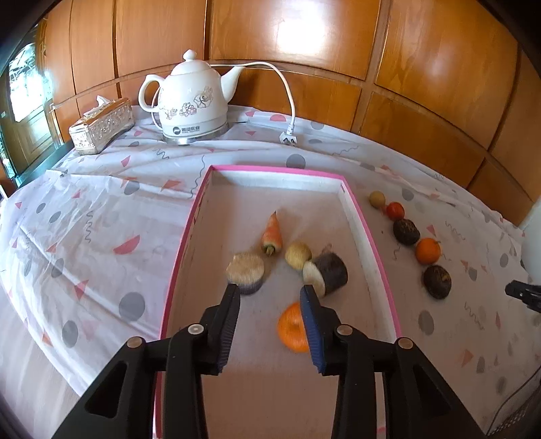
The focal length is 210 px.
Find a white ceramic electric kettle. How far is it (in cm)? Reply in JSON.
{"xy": [194, 96], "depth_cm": 29.8}
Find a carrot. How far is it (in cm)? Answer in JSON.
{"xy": [271, 239], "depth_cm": 19.6}
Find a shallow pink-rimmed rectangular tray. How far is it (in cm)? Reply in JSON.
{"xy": [269, 390], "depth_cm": 12.7}
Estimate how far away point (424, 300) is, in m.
0.192
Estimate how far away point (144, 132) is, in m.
0.399
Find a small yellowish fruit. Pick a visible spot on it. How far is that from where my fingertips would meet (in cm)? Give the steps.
Where the fingertips would meet: at (268, 289), depth ~ 13.1 cm
Small yellowish fruit: at (297, 253), depth ~ 18.7 cm
Forward = object depth - fingertip depth = 18.7 - 13.1 = 5.6 cm
Right of the fingertips ~ 2.6 cm
Down from the fingertips ~ -1.8 cm
Straight-line distance = sqrt(forward**2 + right**2 + down**2) = sqrt(5.6**2 + 2.6**2 + (-1.8)**2) = 6.4 cm
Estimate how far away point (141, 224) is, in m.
0.224
